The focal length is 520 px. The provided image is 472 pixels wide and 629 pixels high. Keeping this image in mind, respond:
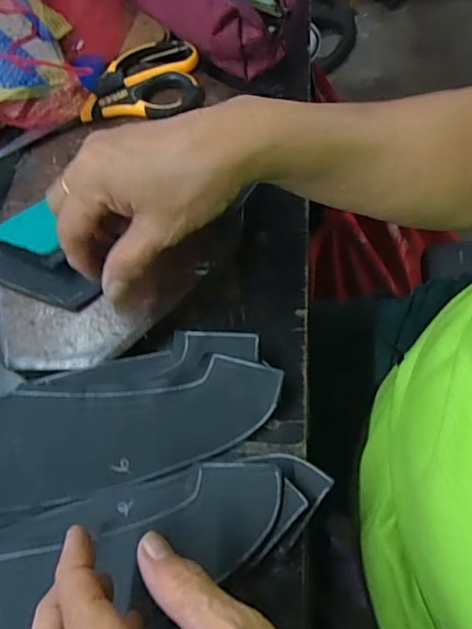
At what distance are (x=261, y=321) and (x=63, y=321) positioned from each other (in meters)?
0.129

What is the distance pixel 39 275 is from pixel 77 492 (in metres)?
0.139

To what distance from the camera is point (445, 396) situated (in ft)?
0.846

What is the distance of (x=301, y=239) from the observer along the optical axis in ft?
1.240

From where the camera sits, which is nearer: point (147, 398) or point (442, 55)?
point (147, 398)

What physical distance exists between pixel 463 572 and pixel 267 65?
0.398 metres

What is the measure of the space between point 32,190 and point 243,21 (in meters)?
0.212

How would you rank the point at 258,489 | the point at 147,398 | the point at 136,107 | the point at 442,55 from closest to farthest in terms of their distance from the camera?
the point at 258,489 → the point at 147,398 → the point at 136,107 → the point at 442,55

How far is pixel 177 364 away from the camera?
1.072 ft

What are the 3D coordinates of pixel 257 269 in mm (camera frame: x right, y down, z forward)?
(16, -33, 372)

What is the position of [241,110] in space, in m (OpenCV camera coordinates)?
(0.004, -0.110, 0.273)

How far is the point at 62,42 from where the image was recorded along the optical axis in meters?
0.461

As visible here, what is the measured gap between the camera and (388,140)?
293mm

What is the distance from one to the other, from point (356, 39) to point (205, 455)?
1.498 meters

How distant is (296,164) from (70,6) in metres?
0.316

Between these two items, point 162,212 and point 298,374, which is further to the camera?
point 298,374

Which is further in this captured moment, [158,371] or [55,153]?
[55,153]

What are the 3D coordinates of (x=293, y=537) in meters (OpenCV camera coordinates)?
(0.033, 0.120, 0.291)

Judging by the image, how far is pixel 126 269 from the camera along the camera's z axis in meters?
0.299

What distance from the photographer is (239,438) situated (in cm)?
32.0

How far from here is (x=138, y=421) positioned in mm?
322

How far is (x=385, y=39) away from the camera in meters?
1.447

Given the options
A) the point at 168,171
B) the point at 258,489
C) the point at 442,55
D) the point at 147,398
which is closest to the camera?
the point at 168,171
